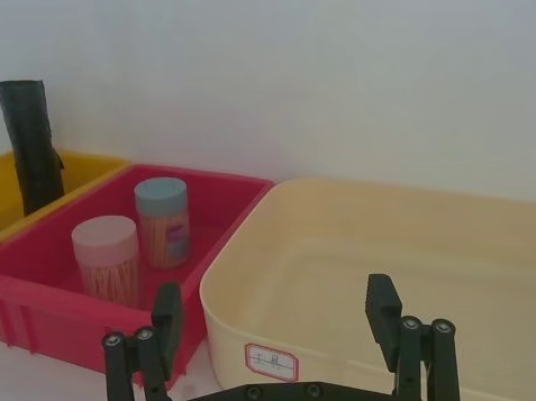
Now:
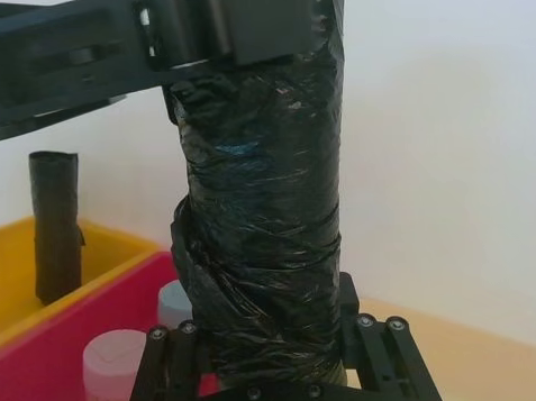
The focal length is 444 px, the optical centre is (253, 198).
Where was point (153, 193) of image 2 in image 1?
[120, 111]
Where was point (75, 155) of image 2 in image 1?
[41, 82]
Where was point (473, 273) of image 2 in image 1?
[412, 140]
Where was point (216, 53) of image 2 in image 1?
moved
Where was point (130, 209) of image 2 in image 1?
[101, 130]
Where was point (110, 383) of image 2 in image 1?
[100, 252]
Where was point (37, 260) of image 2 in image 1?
[20, 183]
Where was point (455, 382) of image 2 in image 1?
[405, 238]
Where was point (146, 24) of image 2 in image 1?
moved
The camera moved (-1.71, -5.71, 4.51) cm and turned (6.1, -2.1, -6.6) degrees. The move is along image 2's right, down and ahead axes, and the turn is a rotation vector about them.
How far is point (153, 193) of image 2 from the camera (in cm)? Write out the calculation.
Match in image 1: (120, 111)
Lens distortion: small
With the camera's turn undone = (120, 111) rotated by (-6.1, 2.1, 6.6) degrees = (147, 146)
Shift in y = 146 - 193 = -47 px
Pixels from centre = 146 - 198 = -52 px
Depth = (focal length × move down - pixels from centre × move ahead) / shift = (444 × (-5.71) - (-52) × 4.51) / (-47) = (-2535.24 - (-234.52)) / (-47) = -2300.72 / (-47) = 49.0 cm
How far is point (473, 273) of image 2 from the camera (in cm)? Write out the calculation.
Match in image 1: (412, 140)
Lens distortion: small
With the camera's turn undone = (412, 140) rotated by (-6.1, 2.1, 6.6) degrees = (433, 207)
Shift in y = 207 - 273 = -66 px
Pixels from centre = 207 - 198 = 9 px
Depth = (focal length × move down - pixels from centre × move ahead) / shift = (444 × (-5.71) - 9 × 4.51) / (-66) = (-2535.24 - 40.59) / (-66) = -2575.83 / (-66) = 39.0 cm
